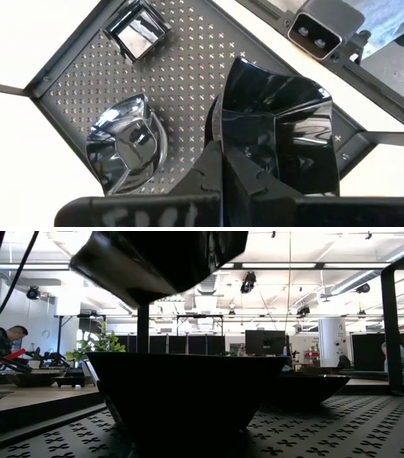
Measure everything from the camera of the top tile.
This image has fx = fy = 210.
Depth of the tray at <190, 82> from the viewer (inches)? Just the number. 9.2
Give an estimate of the distance between the spot at <299, 41> and the tray at <190, 82>. Use inches. Just the number. 4.6
Give me the range from the camera to the spot at <299, 41>. Use inches. Just the number. 7.9
More than 6.2 inches between the camera and the spot at <181, 27>? Return a boolean. True
